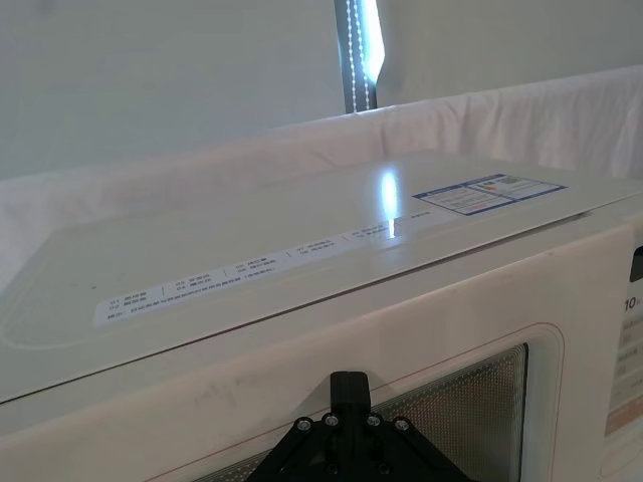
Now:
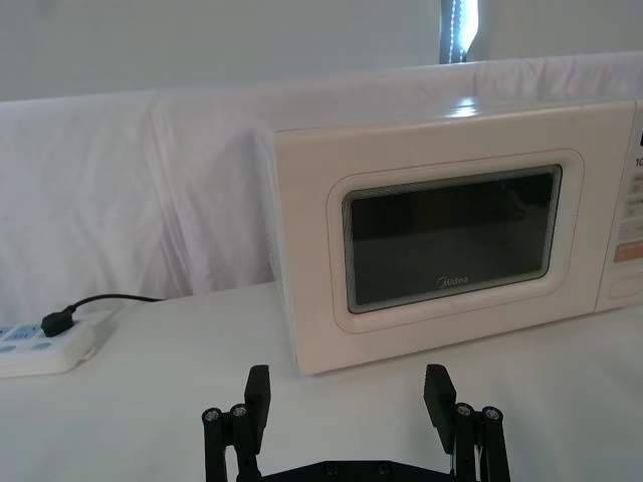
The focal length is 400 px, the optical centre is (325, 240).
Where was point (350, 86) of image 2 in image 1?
[210, 164]
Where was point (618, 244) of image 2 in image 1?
[608, 414]
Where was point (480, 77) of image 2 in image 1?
[390, 130]
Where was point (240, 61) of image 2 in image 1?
[75, 124]
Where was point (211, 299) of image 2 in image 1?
out of view
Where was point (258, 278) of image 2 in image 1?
hidden
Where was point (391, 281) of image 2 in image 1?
out of view
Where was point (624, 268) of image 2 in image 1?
[618, 438]
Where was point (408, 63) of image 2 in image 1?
[306, 104]
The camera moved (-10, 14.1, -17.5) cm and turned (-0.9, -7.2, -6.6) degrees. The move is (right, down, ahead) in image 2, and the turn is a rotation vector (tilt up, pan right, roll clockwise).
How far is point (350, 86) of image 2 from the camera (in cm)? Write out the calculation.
In image 1: (210, 164)
Lens distortion: small
Corrected for the turn = (210, 164) rotated by (0.9, 7.2, 6.6) degrees = (272, 150)
Parallax in x = 272 - 350 = -78 px
Pixels from centre = 272 - 325 = -53 px
Depth = (focal length * move right - pixels from centre * move ahead) / parallax = (400 * (-10) - (-53) * (-17.5)) / (-78) = (-4000 - 927.5) / (-78) = -4927.5 / (-78) = 63.2 cm
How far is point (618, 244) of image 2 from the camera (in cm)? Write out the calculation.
In image 1: (608, 414)
Lens distortion: small
Corrected for the turn = (608, 414) rotated by (0.9, 7.2, 6.6) degrees = (664, 461)
Parallax in y = 461 - 244 = 217 px
Pixels from centre = 461 - 240 = 221 px
Depth = (focal length * move down - pixels from centre * move ahead) / parallax = (400 * 14.1 - 221 * (-17.5)) / 217 = (5640 - (-3867.5)) / 217 = 9507.5 / 217 = 43.8 cm
